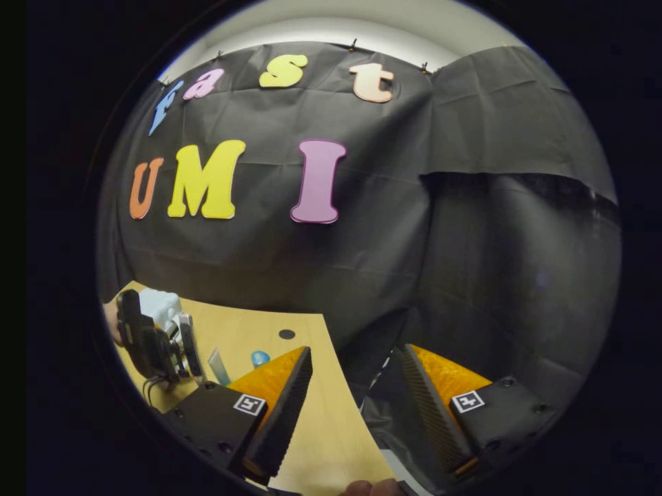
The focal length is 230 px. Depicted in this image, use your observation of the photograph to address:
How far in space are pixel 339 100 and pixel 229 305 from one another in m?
0.940

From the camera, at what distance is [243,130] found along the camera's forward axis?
64.3 centimetres

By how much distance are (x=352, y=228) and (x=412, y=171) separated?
343 millimetres

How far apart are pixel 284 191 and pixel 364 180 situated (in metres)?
0.271

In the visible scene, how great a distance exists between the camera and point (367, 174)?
74.5 centimetres

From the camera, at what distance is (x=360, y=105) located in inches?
26.92

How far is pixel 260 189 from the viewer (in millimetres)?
705

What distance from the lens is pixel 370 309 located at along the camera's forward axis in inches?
33.26

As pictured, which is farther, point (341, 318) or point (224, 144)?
point (341, 318)

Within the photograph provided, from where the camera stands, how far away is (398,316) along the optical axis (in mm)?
868

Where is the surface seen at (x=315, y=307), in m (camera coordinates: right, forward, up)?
(-0.059, 0.811, -0.246)

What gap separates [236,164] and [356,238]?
506 millimetres

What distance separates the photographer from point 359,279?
2.659ft

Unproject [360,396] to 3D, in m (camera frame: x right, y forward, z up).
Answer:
(0.131, 0.894, -0.834)

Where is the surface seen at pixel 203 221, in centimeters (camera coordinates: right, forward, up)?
(-44.4, 69.9, 11.5)

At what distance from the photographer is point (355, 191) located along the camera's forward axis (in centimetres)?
74.9

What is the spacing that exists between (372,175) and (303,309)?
1.965 feet

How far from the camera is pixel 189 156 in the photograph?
2.071ft

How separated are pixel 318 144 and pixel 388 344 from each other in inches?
36.53
